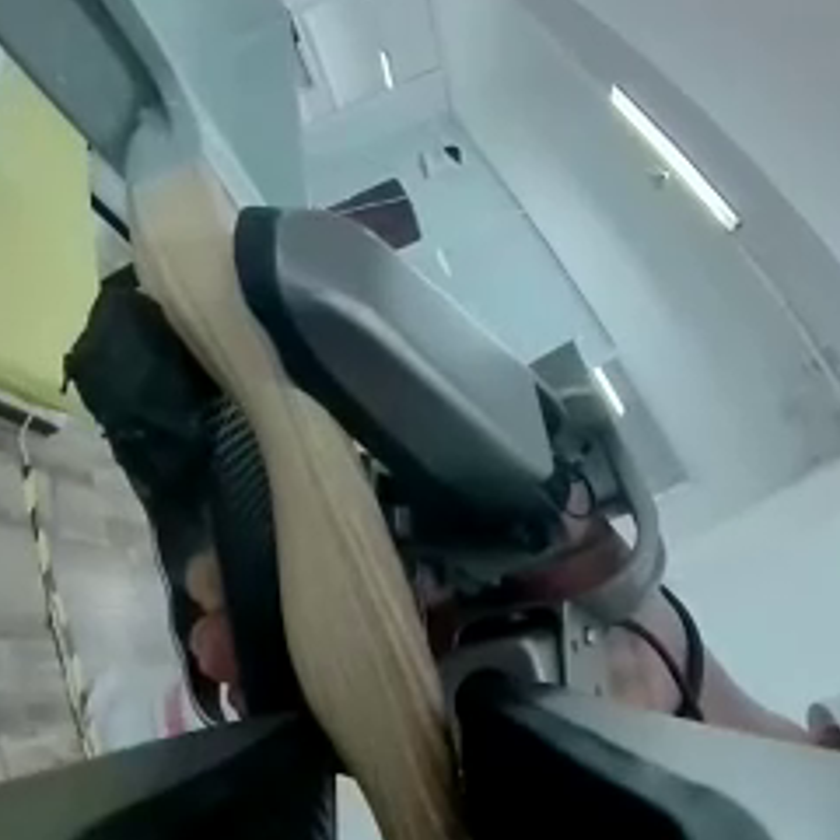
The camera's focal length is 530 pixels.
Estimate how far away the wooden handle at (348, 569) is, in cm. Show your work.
Real size ≈ 2.1 cm
Edge pixels: (280, 595), (395, 552)
Size in the image = sqrt((395 - 280)^2 + (595 - 552)^2) = 123 px
Depth = focal length * real size / size in the image = 530 * 2.1 / 123 = 9.0 cm
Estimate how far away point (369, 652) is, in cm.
8.6
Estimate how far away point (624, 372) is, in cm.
335.5
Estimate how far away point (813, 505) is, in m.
2.46
